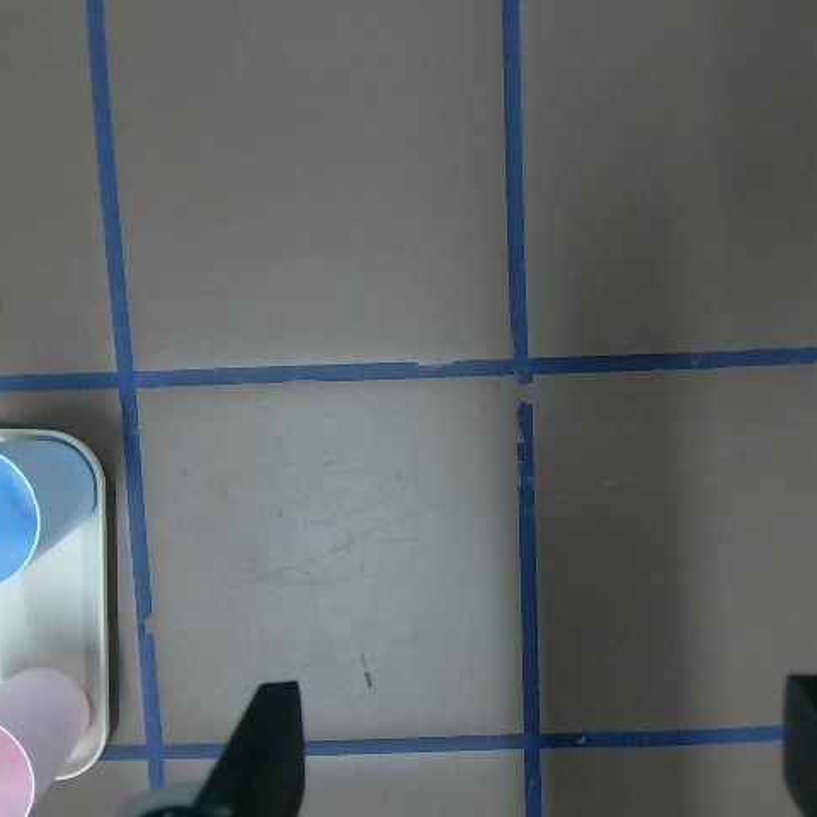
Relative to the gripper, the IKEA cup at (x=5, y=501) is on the left.
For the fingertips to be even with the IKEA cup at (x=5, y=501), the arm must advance 308 millimeters.
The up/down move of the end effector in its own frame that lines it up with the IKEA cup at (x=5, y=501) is 29 millimeters down.
